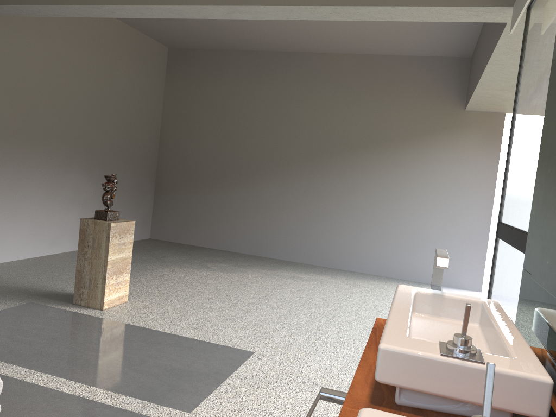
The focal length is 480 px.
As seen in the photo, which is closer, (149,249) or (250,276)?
(250,276)

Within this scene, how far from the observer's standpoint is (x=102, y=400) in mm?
2388

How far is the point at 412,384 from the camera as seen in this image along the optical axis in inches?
41.2

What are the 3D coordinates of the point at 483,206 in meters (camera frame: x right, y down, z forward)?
(2.65, 0.03, 6.22)

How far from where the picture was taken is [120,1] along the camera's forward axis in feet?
11.5

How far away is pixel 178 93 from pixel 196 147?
2.96ft

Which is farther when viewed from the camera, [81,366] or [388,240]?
[388,240]

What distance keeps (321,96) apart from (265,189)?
1548 mm

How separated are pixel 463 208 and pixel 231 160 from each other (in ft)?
10.9

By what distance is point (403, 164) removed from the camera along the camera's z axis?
21.3ft

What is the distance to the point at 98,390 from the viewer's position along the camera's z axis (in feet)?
8.16

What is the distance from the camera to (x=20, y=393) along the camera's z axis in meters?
2.37

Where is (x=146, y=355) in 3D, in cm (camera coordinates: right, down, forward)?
(-82, 95, 301)

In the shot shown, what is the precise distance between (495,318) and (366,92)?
5.56 m

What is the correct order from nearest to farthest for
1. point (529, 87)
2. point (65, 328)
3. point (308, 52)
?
1. point (65, 328)
2. point (529, 87)
3. point (308, 52)

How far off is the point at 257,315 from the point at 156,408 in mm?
1797

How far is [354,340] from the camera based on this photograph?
375 cm

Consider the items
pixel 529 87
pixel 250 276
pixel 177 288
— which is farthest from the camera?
pixel 529 87

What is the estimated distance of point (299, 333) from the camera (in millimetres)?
3764

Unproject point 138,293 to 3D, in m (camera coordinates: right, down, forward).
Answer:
(-1.28, 0.82, 4.39)

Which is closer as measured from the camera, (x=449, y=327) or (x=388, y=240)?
(x=449, y=327)

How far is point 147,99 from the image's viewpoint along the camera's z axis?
23.4 ft

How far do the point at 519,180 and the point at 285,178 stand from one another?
3.74 meters
